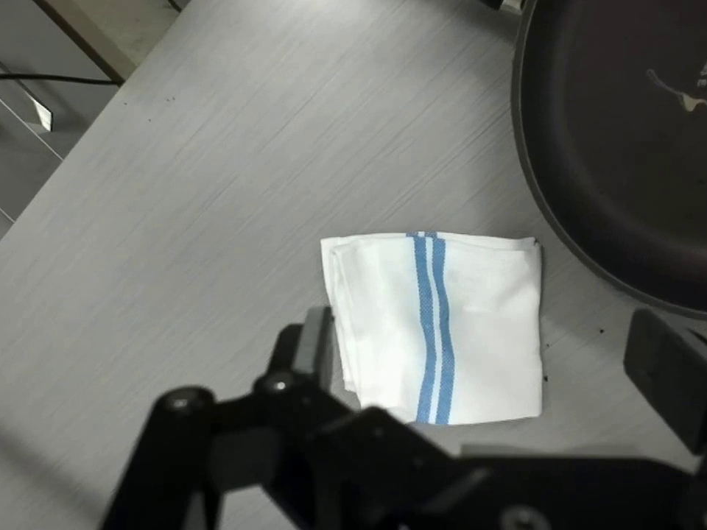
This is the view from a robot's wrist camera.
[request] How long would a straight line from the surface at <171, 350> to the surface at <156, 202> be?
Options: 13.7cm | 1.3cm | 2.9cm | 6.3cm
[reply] 13.7cm
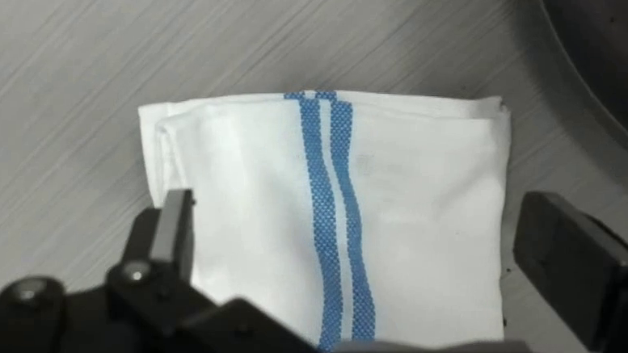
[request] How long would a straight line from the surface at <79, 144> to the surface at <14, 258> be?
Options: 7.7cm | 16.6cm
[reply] 7.7cm
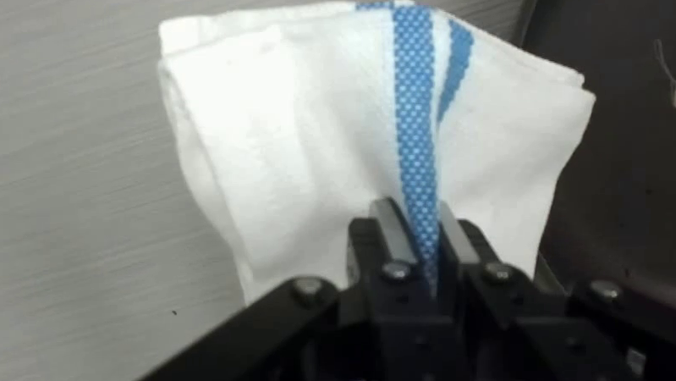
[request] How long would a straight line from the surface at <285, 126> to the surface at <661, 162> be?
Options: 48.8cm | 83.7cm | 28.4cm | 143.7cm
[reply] 28.4cm
